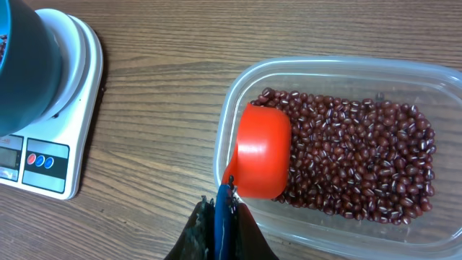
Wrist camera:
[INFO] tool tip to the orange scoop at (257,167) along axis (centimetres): 4.5
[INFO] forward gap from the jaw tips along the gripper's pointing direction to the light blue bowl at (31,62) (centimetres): 14.4
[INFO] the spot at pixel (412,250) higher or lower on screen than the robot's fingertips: lower
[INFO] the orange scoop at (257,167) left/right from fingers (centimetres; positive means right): 1.6
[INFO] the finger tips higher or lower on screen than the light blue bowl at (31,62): lower
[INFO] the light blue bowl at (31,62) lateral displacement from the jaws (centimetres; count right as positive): -18.0
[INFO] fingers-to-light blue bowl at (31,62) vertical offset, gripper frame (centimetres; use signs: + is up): 3.9
